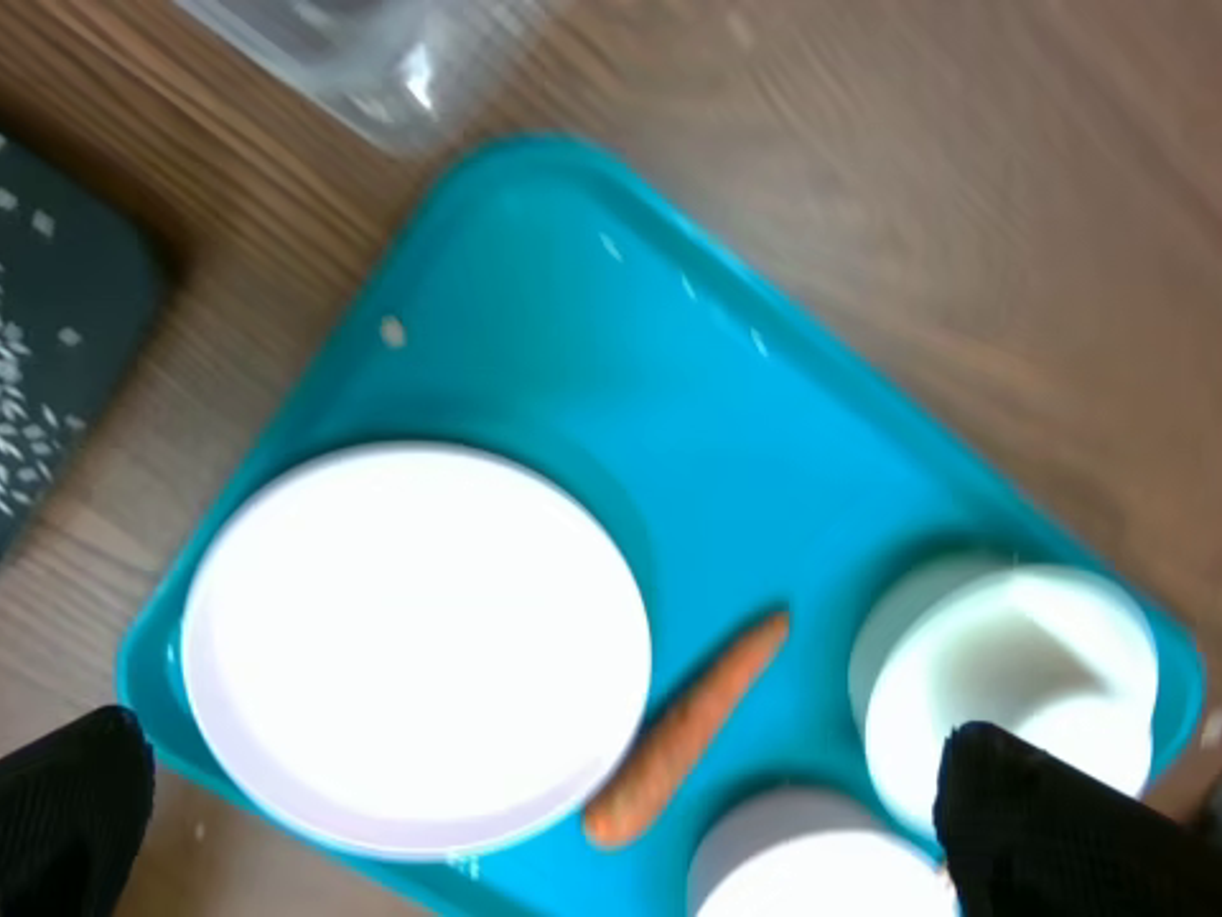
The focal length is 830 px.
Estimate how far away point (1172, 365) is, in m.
0.34
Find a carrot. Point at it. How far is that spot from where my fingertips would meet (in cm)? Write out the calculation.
Where the fingertips would meet: pixel (538, 753), depth ≈ 9.5 cm
Carrot: pixel (627, 806), depth ≈ 35.1 cm
Ahead = object depth - fingertip depth = 35.1 - 9.5 = 25.6 cm
Right of the fingertips ≈ 3.5 cm
Down from the fingertips ≈ 11.3 cm
Total distance = sqrt(ahead^2 + right^2 + down^2) = sqrt(25.6^2 + 3.5^2 + 11.3^2) = 28.2 cm
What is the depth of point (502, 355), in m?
0.32
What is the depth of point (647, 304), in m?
0.32
